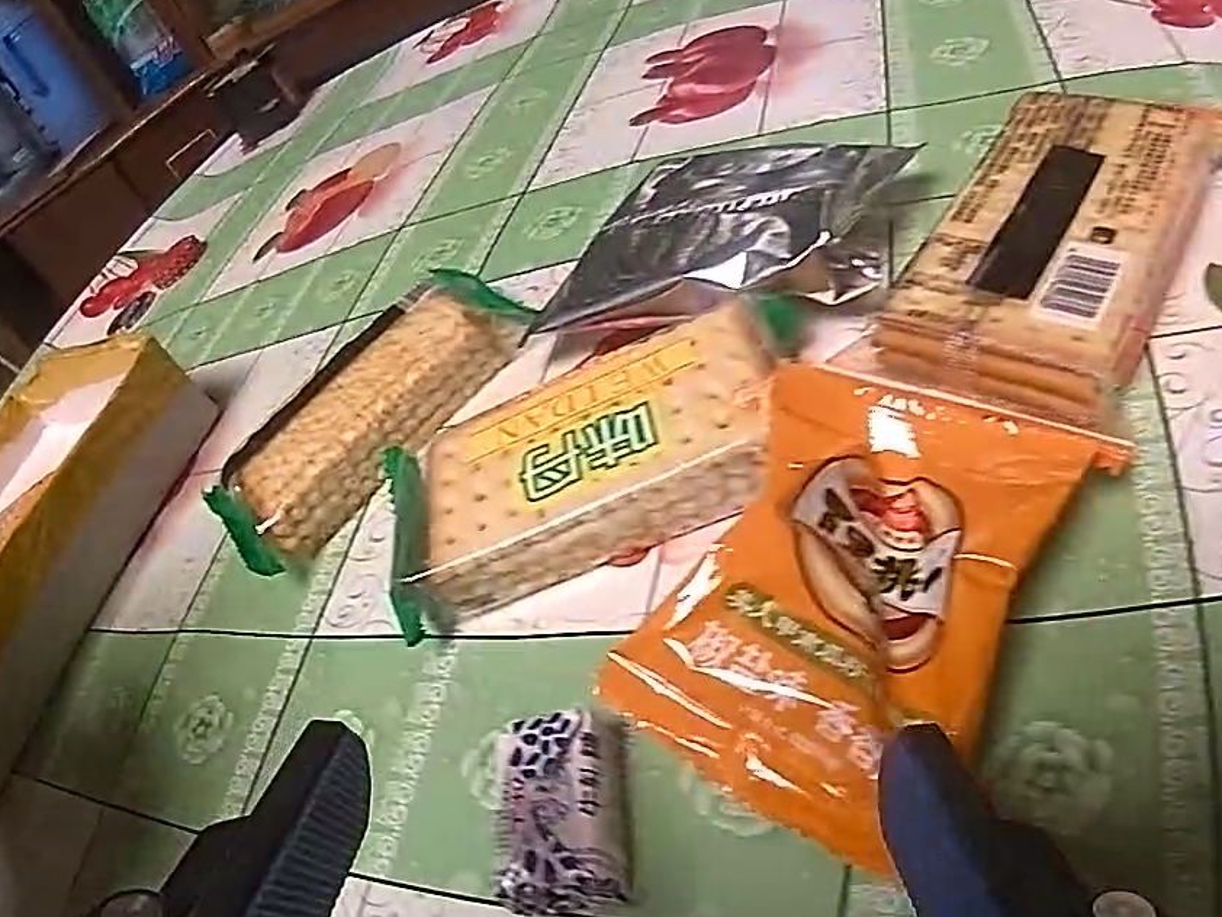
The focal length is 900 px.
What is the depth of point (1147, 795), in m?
0.118
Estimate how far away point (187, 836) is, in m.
0.196
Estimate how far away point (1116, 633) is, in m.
0.137
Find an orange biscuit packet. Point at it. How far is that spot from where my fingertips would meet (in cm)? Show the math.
Where the fingertips would meet: pixel (625, 748), depth ≈ 12.9 cm
Orange biscuit packet: pixel (848, 613), depth ≈ 13.9 cm
Ahead = object depth - fingertip depth = 13.9 - 12.9 = 1.0 cm
Right of the fingertips ≈ 3.6 cm
Down from the fingertips ≈ -1.9 cm
Straight-line distance = √(ahead² + right² + down²) = √(1.0² + 3.6² + (-1.9)²) = 4.2 cm
